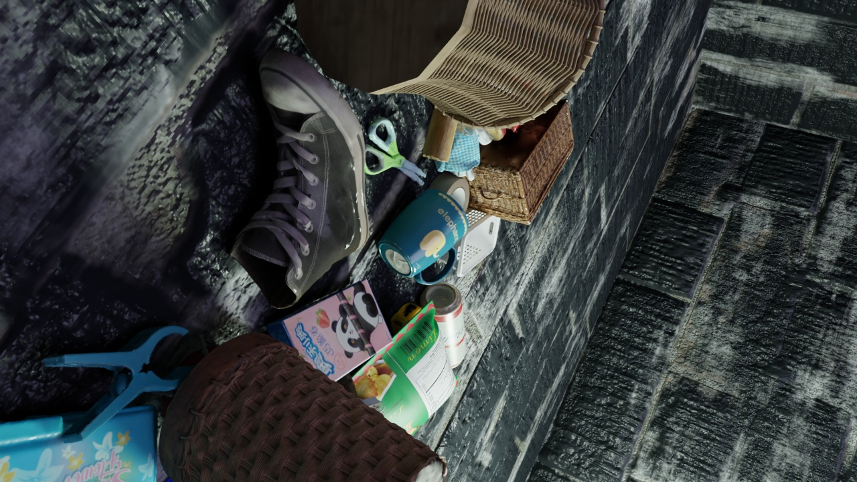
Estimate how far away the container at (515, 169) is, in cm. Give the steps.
Endpoints: (567, 100), (500, 218)
True span ≈ 21.7 cm
Span in pixels = √((567 − 500)² + (218 − 100)²) = 136 px
Focal length ≈ 610 px
Depth = focal length × true span ÷ span in pixels = 610 × 21.7 ÷ 136 = 97.3 cm
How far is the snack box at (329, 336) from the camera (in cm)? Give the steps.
Endpoints: (269, 334), (370, 286)
True span ≈ 13.0 cm
Span in pixels = √((370 − 269)² + (334 − 286)²) = 112 px
Depth = focal length × true span ÷ span in pixels = 610 × 13.0 ÷ 112 = 70.8 cm
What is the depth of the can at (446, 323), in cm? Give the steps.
Endpoints: (426, 286), (462, 361)
True span ≈ 13.7 cm
Span in pixels = √((462 − 426)² + (361 − 286)²) = 83 px
Depth = focal length × true span ÷ span in pixels = 610 × 13.7 ÷ 83 = 100.7 cm
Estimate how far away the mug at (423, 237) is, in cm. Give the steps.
Endpoints: (454, 199), (398, 274)
True span ≈ 12.4 cm
Span in pixels = √((454 − 398)² + (274 − 199)²) = 94 px
Depth = focal length × true span ÷ span in pixels = 610 × 12.4 ÷ 94 = 80.5 cm
